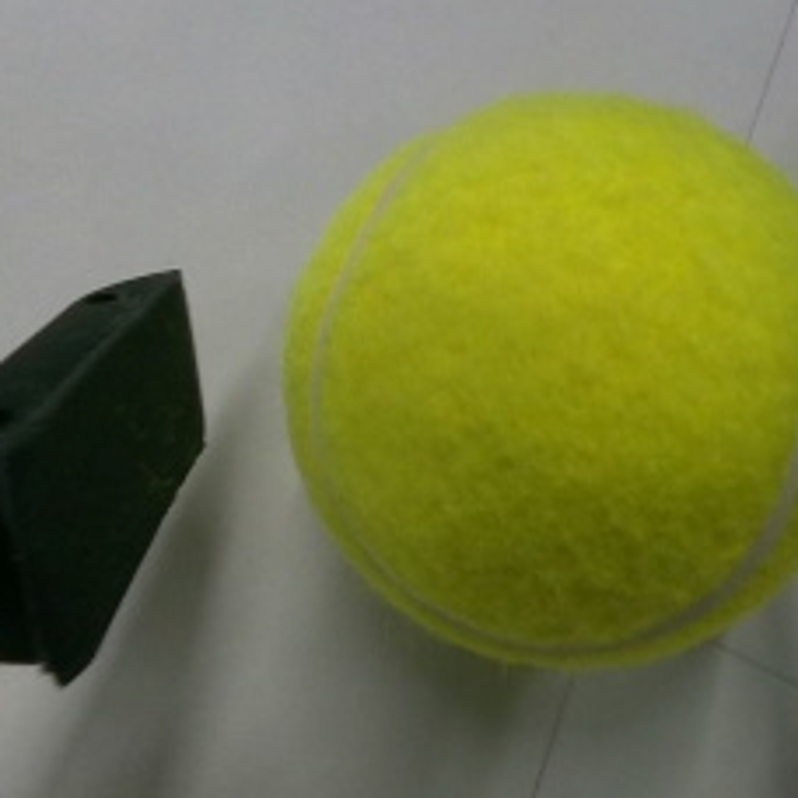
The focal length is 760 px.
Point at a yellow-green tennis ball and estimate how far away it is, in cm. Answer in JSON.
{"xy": [575, 351], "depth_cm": 6.3}
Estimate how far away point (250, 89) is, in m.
0.145
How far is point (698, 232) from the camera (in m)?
0.066
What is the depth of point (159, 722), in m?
0.099
